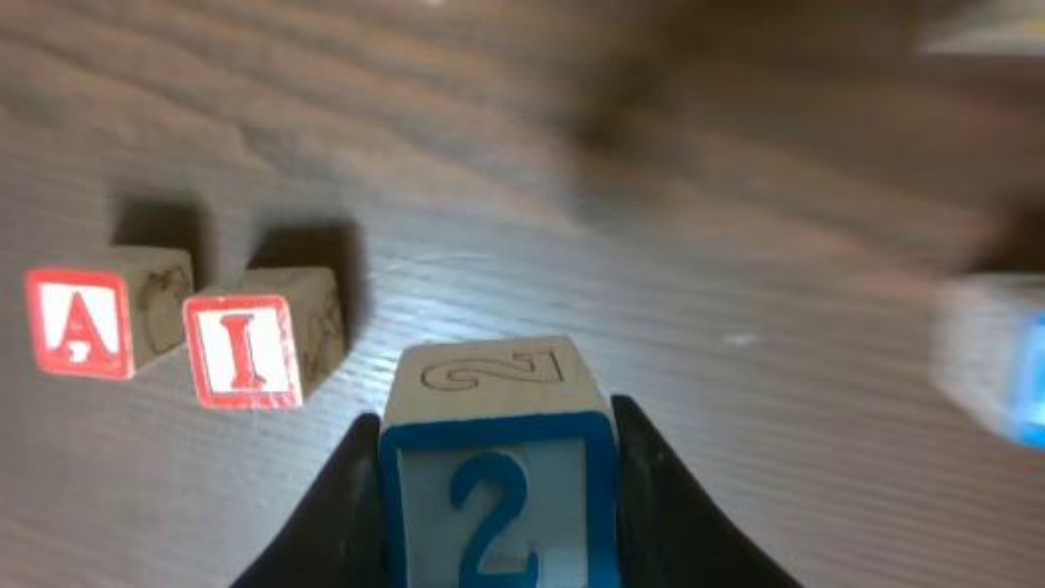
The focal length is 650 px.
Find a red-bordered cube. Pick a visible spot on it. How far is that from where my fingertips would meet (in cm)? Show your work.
Where the fingertips would meet: pixel (475, 464), depth ≈ 9.5 cm
Red-bordered cube: pixel (265, 322), depth ≈ 16.0 cm
Forward = object depth − fingertip depth = 16.0 − 9.5 = 6.5 cm
Right of the fingertips ≈ -5.2 cm
Down from the fingertips ≈ -1.1 cm
Distance = √(forward² + right² + down²) = √(6.5² + (-5.2)² + (-1.1)²) = 8.4 cm
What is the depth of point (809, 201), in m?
0.161
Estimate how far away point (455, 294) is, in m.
0.182
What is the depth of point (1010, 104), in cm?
14.9
